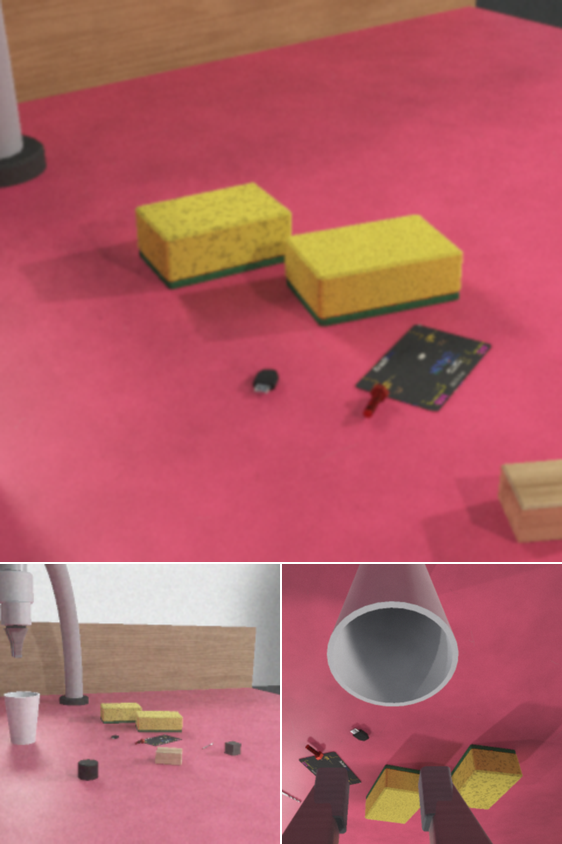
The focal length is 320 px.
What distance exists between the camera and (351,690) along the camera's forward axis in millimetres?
186

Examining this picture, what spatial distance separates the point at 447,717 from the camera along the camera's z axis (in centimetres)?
36.0

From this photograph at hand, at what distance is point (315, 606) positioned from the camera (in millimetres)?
252

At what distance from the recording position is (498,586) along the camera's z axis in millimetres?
252

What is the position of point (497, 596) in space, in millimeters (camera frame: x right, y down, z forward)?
(58, -83, 258)

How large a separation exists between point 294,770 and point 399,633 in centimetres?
28.6

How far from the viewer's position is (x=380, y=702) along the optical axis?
0.639 feet

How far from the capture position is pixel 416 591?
162 mm

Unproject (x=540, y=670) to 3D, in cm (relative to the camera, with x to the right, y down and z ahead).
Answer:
(11.4, -3.2, 31.9)

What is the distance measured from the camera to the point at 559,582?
25.4cm

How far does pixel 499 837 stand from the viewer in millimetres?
654

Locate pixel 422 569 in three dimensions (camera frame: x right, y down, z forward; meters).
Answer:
(0.000, -0.081, 0.198)

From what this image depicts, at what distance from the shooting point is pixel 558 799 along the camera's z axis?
53.2cm

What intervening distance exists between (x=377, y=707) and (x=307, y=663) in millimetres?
87
